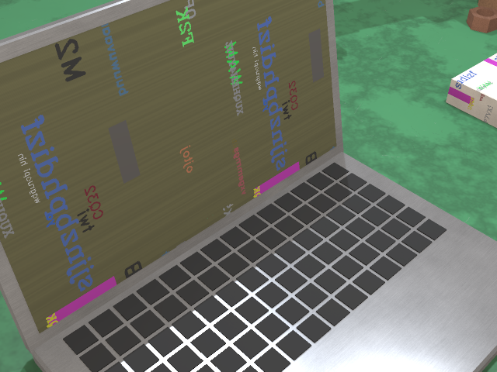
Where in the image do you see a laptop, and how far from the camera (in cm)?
(217, 204), 47.4 cm

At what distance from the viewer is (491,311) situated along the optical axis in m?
0.43

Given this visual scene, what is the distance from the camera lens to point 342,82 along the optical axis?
66.9 cm

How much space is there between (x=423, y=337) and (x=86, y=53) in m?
0.27

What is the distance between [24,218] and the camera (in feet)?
1.21

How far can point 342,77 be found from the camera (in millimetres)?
676

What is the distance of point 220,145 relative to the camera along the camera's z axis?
1.501ft

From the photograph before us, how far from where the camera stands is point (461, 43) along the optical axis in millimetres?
737

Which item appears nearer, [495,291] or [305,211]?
[495,291]

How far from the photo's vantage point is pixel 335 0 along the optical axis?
0.82 metres

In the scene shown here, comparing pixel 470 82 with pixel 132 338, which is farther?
pixel 470 82

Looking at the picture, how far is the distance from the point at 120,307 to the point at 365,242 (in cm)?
18.2

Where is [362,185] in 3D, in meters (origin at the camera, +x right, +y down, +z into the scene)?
(0.093, 0.000, 0.525)

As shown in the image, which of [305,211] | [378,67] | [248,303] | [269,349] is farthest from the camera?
[378,67]

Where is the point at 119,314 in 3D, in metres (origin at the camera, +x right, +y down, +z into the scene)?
(-0.084, 0.084, 0.423)

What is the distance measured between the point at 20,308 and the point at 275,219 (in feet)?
0.64

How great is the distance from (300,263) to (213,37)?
0.551 ft

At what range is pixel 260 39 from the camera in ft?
1.49
